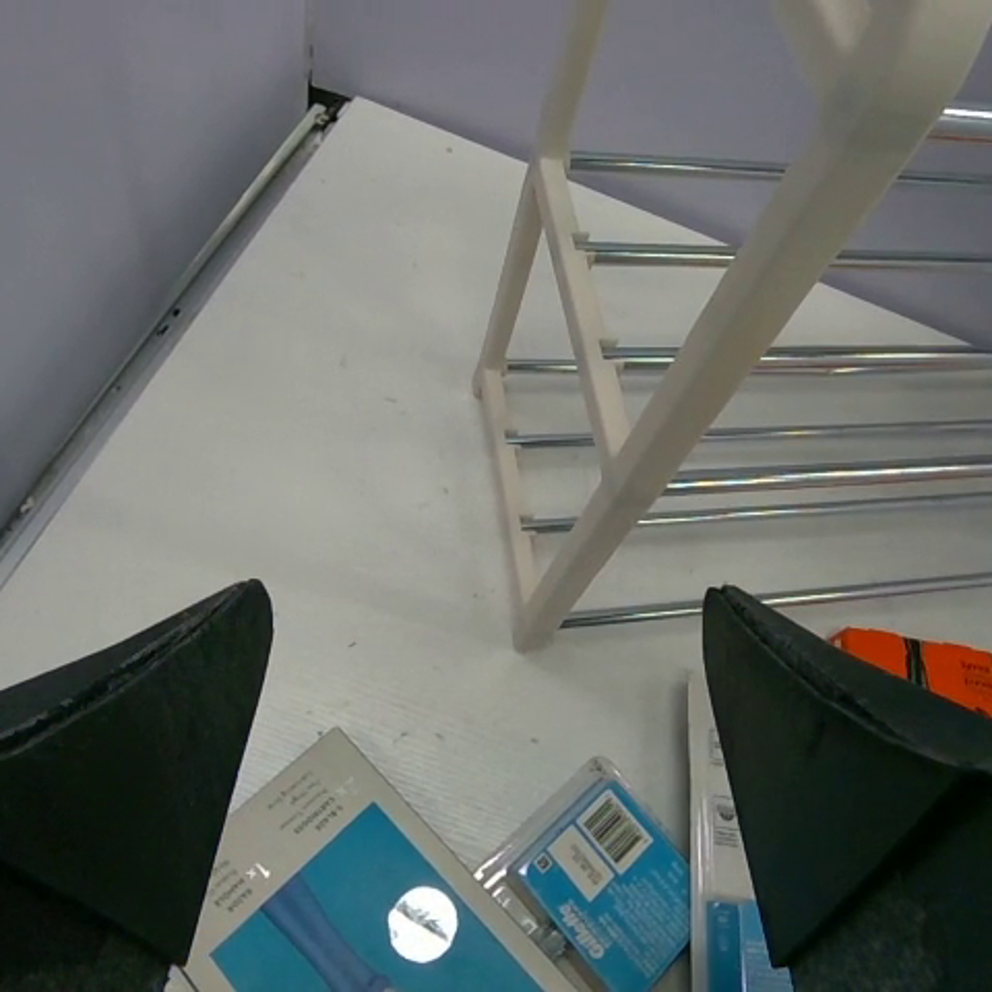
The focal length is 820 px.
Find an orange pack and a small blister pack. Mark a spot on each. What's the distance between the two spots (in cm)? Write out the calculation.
Orange pack: at (959, 672), depth ≈ 48.4 cm
Small blister pack: at (592, 877), depth ≈ 39.5 cm
Offset in the image plane ≈ 24.3 cm
Depth offset = 48.4 - 39.5 = 8.9 cm
Distance = √(offset in the image plane² + depth offset²) = √(24.3² + 8.9²) = 25.9 cm
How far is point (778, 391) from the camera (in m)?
0.590
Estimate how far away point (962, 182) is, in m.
0.412
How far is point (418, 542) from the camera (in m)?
0.482
